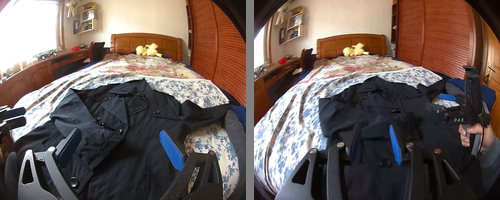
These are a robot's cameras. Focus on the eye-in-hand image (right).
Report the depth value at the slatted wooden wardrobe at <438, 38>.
70.1 cm or so.
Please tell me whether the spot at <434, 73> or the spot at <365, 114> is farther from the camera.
That's the spot at <434, 73>.
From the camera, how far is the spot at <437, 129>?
About 25.4 cm.
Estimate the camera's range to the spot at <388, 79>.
I'd estimate 68.9 cm.
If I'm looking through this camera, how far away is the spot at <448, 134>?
It's roughly 22.0 cm from the lens.
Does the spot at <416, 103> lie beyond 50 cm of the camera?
no
